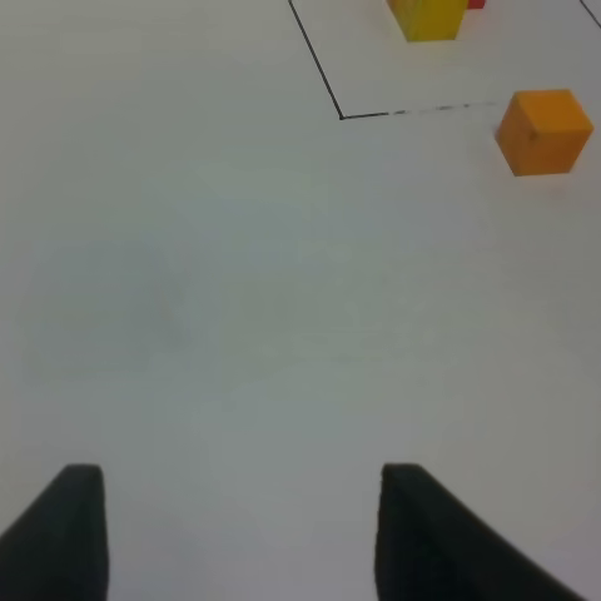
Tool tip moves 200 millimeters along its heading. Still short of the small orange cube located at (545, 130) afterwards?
yes
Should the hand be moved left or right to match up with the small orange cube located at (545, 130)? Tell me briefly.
That's right.
